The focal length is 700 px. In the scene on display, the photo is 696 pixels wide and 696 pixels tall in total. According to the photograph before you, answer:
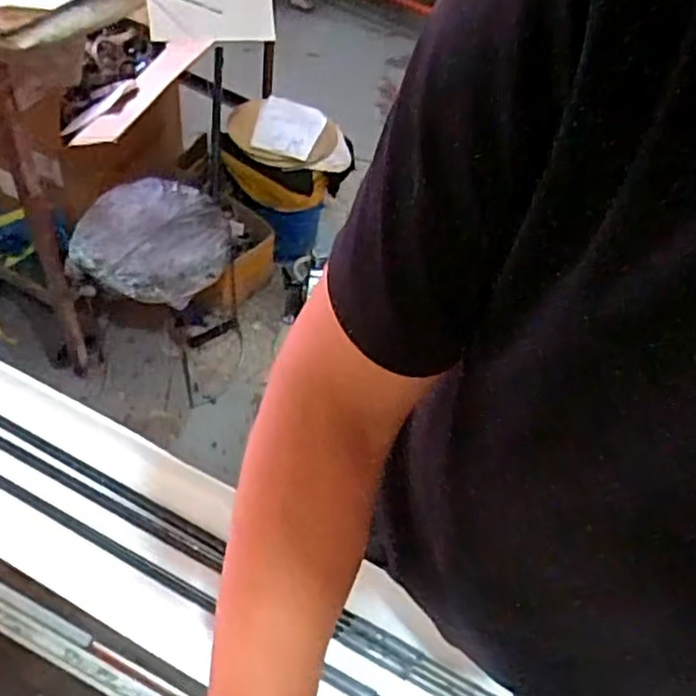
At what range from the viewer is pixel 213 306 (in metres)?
1.748

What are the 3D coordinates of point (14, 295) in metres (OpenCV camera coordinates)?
(-0.765, -0.121, 1.595)

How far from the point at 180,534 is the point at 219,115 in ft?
4.985

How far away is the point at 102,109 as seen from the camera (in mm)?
1576

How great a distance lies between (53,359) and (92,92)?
642mm

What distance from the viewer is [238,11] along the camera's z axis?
1056 millimetres

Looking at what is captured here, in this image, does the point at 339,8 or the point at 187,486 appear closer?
the point at 187,486

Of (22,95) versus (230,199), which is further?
(230,199)

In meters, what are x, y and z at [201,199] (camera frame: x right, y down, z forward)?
(-0.292, -0.297, 1.388)

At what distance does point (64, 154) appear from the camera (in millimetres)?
1593

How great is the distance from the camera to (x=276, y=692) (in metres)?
0.387

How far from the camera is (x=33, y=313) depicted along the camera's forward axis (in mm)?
1607

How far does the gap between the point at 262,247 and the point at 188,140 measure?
16.98 inches

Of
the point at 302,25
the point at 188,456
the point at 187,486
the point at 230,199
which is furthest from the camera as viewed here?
the point at 302,25

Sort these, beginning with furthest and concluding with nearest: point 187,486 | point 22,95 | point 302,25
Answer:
point 302,25 → point 22,95 → point 187,486

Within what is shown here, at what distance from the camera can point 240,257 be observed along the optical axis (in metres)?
1.744

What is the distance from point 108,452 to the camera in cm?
71.1

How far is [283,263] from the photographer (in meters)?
1.860

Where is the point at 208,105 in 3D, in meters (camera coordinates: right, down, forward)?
(-0.378, -0.659, 1.889)

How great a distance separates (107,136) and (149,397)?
0.609 m

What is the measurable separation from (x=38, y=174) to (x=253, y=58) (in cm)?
58.1

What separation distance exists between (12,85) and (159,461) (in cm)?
68.1
